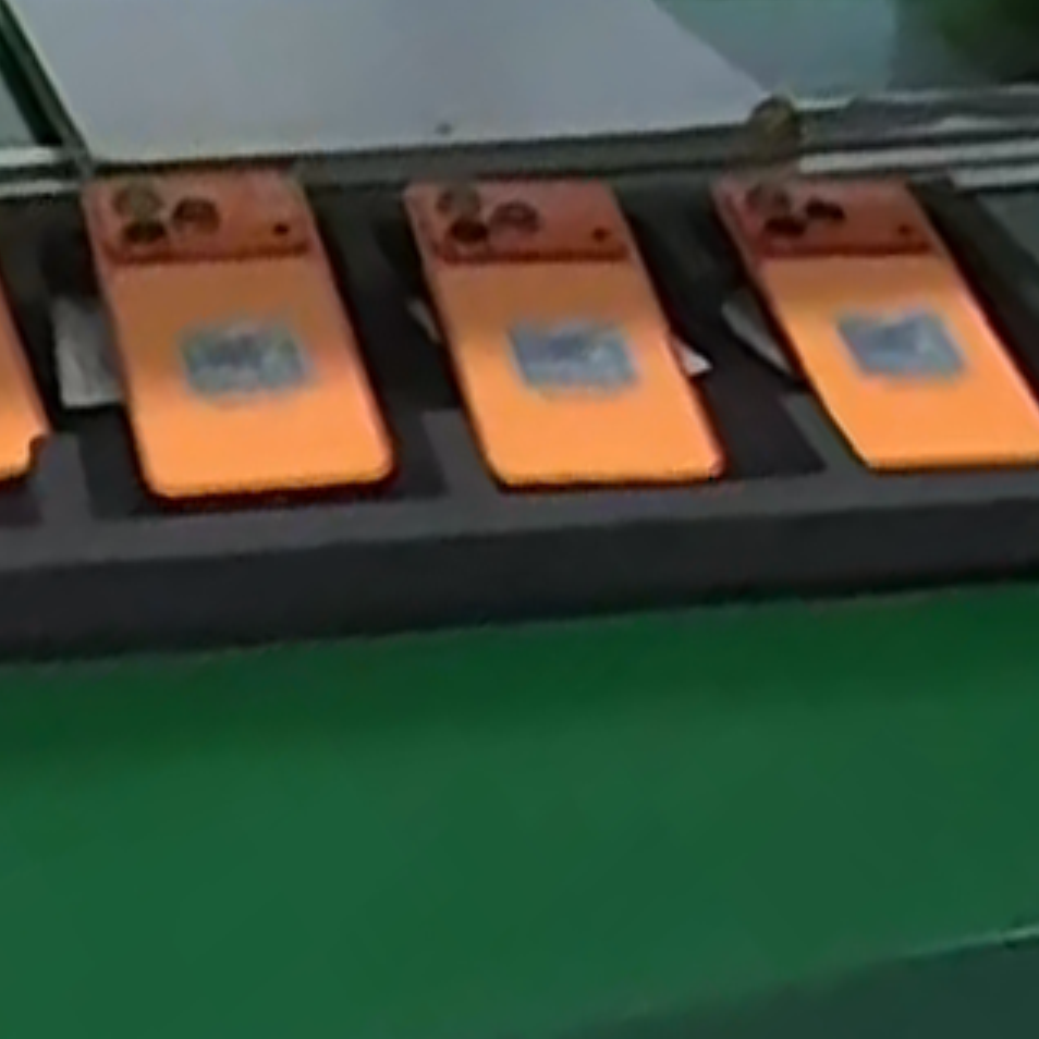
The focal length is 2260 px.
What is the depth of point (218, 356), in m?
0.716
